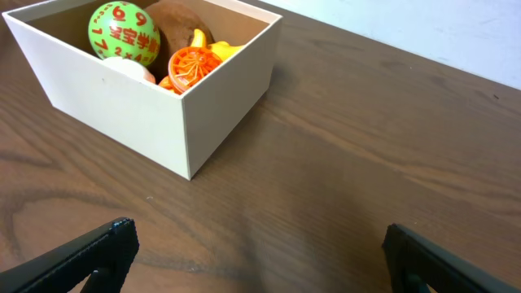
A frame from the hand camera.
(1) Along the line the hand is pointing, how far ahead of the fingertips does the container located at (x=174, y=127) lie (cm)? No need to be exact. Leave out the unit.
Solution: 12
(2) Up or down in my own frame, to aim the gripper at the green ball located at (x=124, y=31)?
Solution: up
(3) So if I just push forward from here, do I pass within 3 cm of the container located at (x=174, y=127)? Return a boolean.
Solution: false
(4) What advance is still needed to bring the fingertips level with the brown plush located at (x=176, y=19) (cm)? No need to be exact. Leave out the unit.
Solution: 26
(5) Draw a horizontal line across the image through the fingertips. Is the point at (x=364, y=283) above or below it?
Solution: below
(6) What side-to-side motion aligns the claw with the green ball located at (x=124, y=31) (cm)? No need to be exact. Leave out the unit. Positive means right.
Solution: -13
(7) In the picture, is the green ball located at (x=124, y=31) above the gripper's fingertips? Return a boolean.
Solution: true
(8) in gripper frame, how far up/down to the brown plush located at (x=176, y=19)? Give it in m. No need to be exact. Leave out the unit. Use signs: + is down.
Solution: -0.08
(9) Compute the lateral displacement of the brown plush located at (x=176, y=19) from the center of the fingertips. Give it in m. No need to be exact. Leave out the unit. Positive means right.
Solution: -0.09
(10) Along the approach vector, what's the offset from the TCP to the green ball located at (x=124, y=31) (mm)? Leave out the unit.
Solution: 197
